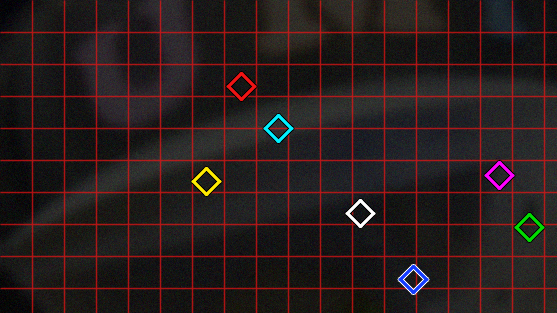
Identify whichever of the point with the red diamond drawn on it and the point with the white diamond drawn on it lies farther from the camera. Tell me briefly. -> The point with the red diamond drawn on it is the farther one.
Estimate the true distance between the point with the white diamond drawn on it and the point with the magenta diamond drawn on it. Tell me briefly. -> It's about 28.9 centimeters.
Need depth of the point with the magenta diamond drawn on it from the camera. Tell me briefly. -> That's 8.8 centimeters.
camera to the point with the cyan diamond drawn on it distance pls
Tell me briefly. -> About 8.8 centimeters from the camera.
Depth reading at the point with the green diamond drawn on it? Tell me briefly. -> About 9.1 centimeters.
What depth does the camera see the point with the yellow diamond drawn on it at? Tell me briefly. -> It's 9.0 centimeters away.
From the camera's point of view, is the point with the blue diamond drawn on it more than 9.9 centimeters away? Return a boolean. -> true
